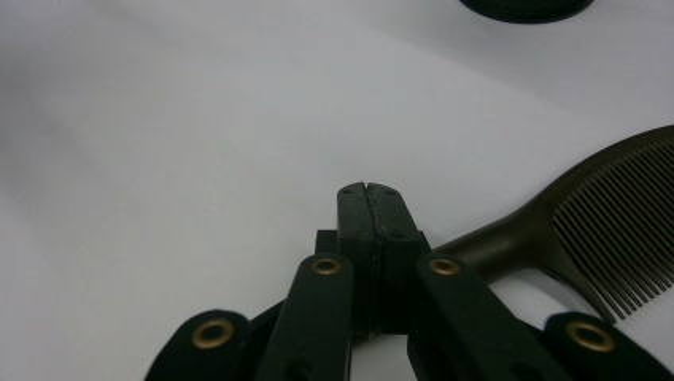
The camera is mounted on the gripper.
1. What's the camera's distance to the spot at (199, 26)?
Close to 228 mm.
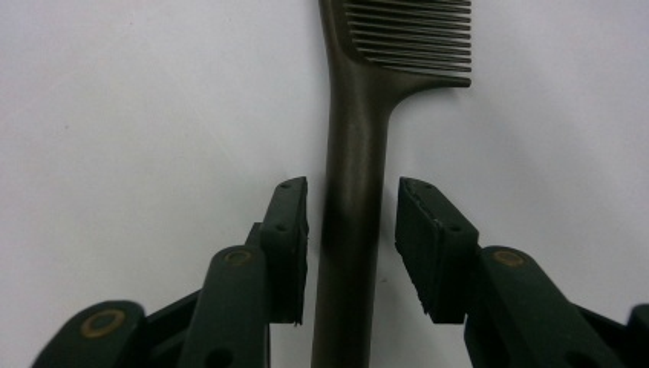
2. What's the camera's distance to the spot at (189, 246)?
Close to 119 mm.
